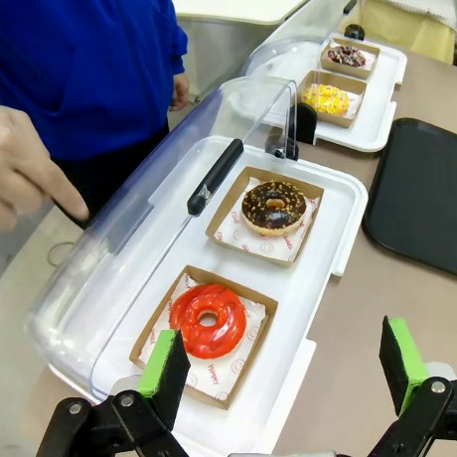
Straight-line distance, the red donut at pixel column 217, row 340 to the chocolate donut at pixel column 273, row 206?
approximately 21.4 cm
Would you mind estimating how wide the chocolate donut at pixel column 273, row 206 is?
approximately 9.1 cm
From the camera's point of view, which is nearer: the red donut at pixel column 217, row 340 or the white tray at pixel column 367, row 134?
the red donut
